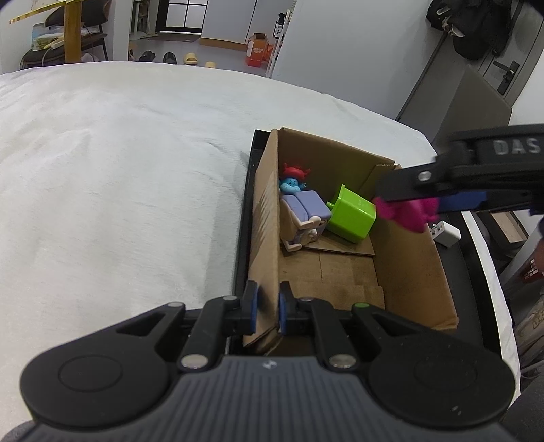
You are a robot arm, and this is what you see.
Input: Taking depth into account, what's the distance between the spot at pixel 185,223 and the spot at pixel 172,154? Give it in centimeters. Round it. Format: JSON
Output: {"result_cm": 13}
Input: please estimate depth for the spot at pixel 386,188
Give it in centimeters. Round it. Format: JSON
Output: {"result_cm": 13}
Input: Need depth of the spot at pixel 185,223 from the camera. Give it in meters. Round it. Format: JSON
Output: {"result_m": 0.27}
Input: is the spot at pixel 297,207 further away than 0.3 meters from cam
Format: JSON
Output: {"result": false}
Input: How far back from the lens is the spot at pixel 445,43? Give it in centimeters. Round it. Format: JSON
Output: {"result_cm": 103}
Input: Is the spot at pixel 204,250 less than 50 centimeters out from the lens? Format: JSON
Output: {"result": true}
